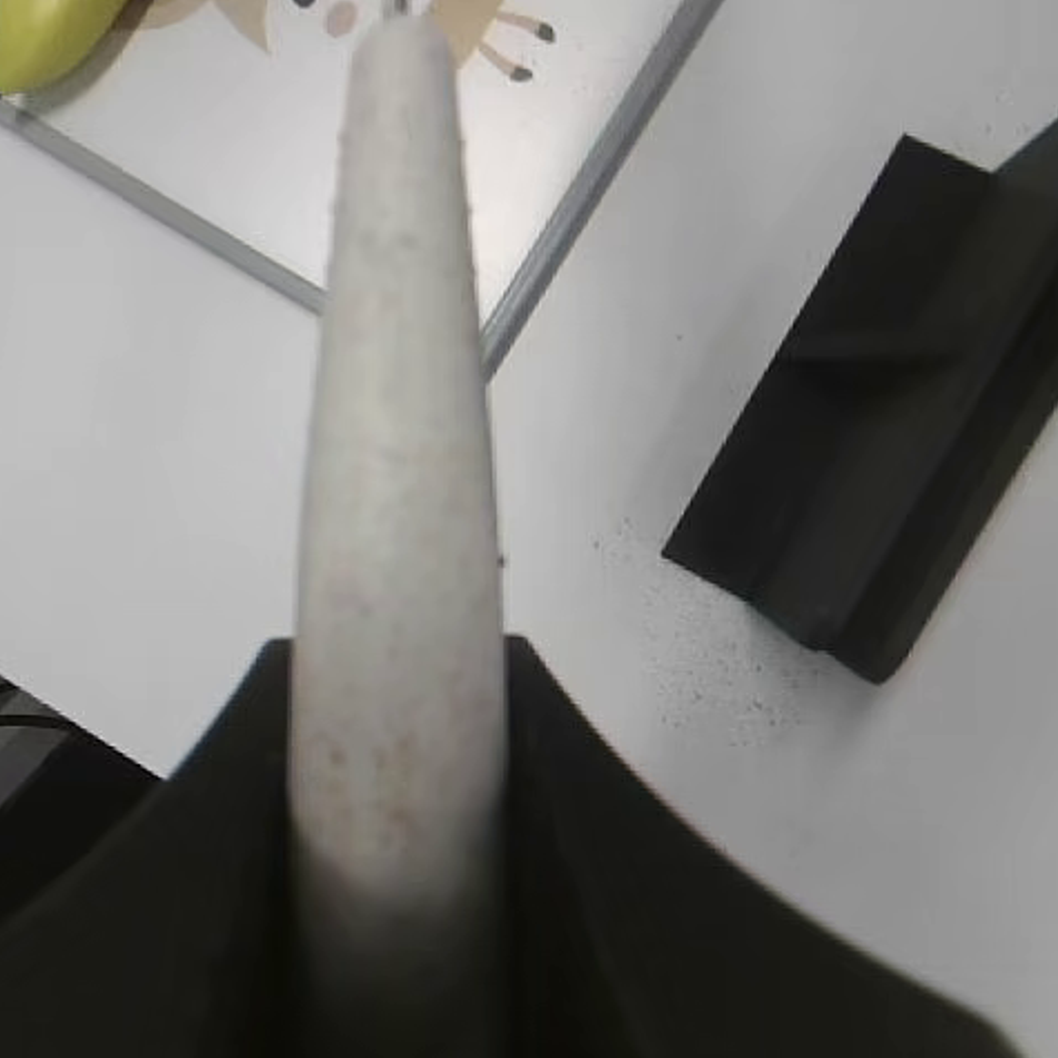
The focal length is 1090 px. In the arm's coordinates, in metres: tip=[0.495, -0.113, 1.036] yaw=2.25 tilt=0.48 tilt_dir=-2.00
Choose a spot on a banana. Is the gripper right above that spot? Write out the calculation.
Banana: pixel (38, 36)
Going straight down, the gripper lands at: (402, 721)
Offset right in the image ≈ -0.178 m
Offset up in the image ≈ 0.184 m
Image right, in the arm's axes = (cos(yaw), sin(yaw)) = (cos(2.25), sin(2.25)) = (-0.628, 0.778)
Image up, in the arm's axes = (-sin(yaw), cos(yaw)) = (-0.778, -0.628)
Move = offset right × image right + offset up × image up = -0.178 × (-0.628, 0.778) + 0.184 × (-0.778, -0.628) = (-0.031, -0.254) m
Target = tip + move = (0.495, -0.113) + (-0.031, -0.254) = (0.464, -0.367) m
Distance to move = √((-0.031)² + (-0.254)²) = 0.256 m
Lined up (within 0.02 m)? 0.256 ≥ 0.02, so no
